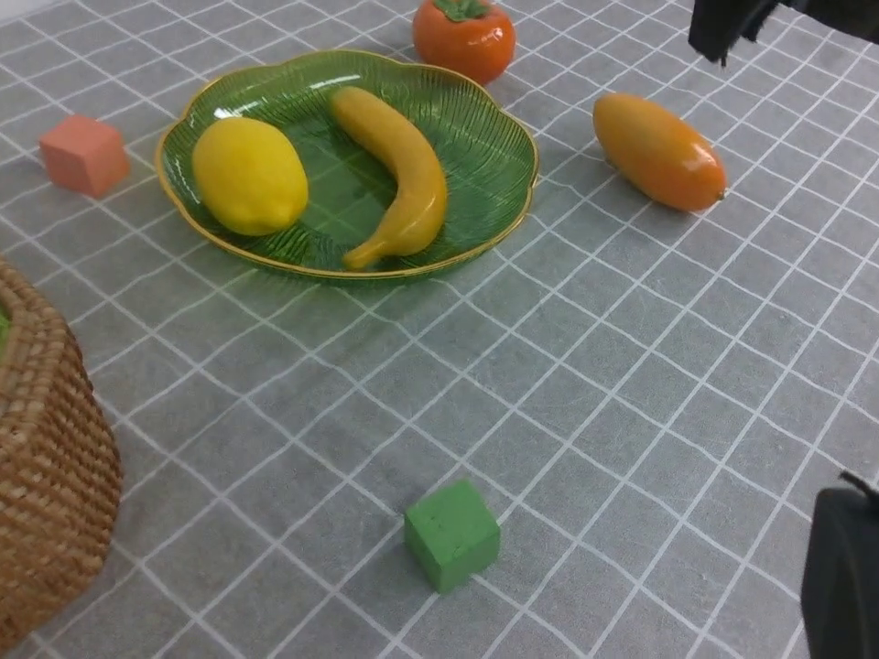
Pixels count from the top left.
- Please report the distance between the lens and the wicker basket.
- Around 31.3 centimetres.
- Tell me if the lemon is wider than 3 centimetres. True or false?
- True.
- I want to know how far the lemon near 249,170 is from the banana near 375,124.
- Around 11.1 centimetres.
